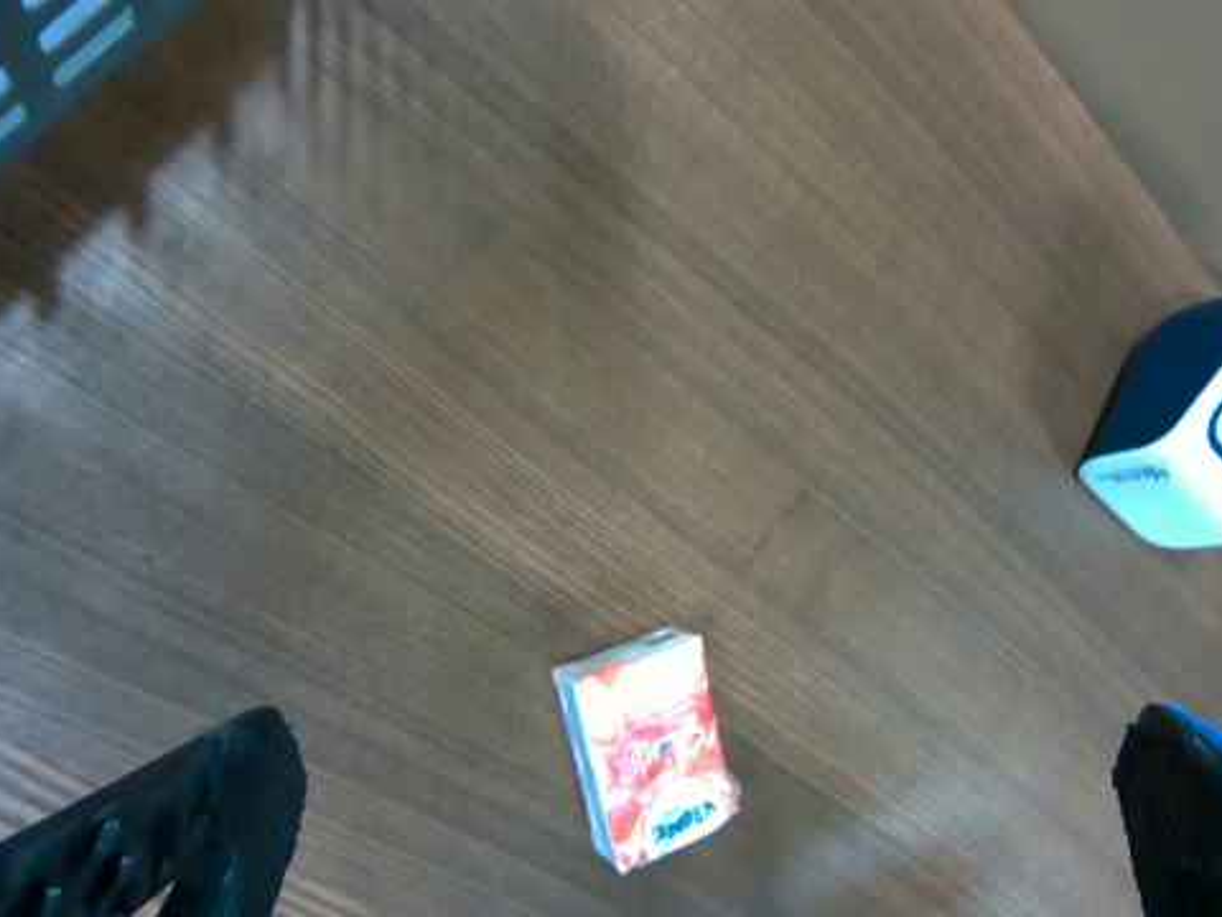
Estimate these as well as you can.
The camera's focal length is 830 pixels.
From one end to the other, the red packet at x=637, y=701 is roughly 75 millimetres.
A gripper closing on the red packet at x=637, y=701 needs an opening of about 52 millimetres.
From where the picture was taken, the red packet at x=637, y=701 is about 292 millimetres away.
